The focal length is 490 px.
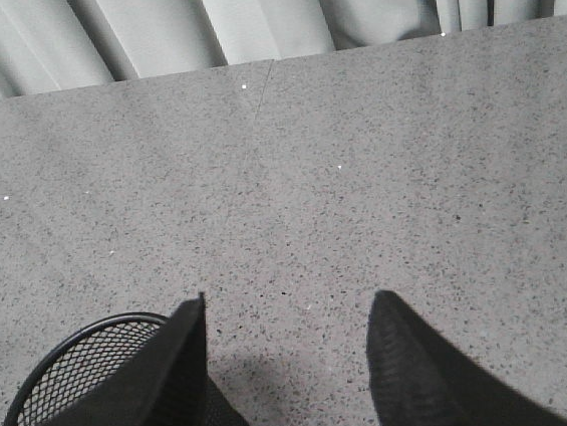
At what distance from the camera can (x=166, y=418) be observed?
0.264ft

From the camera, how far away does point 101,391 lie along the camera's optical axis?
7.7cm

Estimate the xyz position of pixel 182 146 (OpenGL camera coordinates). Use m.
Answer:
(-0.101, 0.067, -0.490)

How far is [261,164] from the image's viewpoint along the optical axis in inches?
17.36

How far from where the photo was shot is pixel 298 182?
0.412m

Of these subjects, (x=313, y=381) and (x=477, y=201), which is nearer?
(x=313, y=381)

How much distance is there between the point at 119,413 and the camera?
0.070m

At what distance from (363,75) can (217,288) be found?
0.889ft

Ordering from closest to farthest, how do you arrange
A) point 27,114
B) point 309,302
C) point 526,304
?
point 526,304, point 309,302, point 27,114

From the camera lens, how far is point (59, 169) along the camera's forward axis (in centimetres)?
51.5

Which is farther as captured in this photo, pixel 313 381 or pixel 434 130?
pixel 434 130

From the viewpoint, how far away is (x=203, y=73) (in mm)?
581

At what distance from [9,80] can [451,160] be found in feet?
1.973

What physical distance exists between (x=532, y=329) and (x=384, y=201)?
0.134 metres

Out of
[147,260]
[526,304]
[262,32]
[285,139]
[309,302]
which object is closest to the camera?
[526,304]

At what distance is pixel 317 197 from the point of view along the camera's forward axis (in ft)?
1.293

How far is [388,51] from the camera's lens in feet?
1.685

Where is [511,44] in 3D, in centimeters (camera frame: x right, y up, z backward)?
(21.8, 16.1, -46.7)

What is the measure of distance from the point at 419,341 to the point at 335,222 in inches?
11.19

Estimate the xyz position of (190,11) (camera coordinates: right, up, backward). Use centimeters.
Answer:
(-10.7, 23.0, -56.0)

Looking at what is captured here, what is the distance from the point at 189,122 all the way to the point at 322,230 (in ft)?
0.737

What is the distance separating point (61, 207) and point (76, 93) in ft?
0.720

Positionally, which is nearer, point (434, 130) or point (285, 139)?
point (434, 130)
